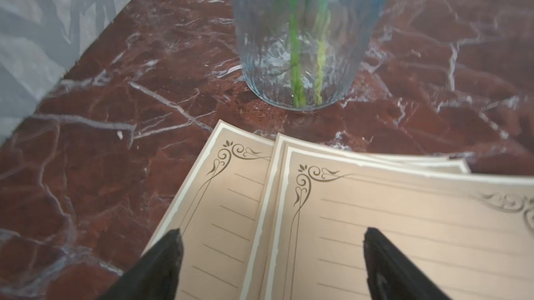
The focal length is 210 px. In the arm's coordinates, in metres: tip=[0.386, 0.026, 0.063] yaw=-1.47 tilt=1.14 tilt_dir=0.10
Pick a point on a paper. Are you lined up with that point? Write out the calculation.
Paper: at (485, 231)
Where the gripper would land if lowered vertically: (273, 256)
Gap right in the image ~ 0.141 m
Gap up in the image ~ 0.012 m
Image right, in the arm's axes = (cos(yaw), sin(yaw)) = (cos(-1.47), sin(-1.47)) = (0.101, -0.995)
Image up, in the arm's axes = (-sin(yaw), cos(yaw)) = (0.995, 0.101)
Move = gap right * image right + gap up * image up = 0.141 * (0.101, -0.995) + 0.012 * (0.995, 0.101) = (0.026, -0.139) m
New position = tip + move = (0.386, 0.026) + (0.026, -0.139) = (0.412, -0.113) m
Distance to move = sqrt(0.026**2 + (-0.139)**2) = 0.141 m
Lined up (within 0.02 m)? 0.141 >= 0.02, so no
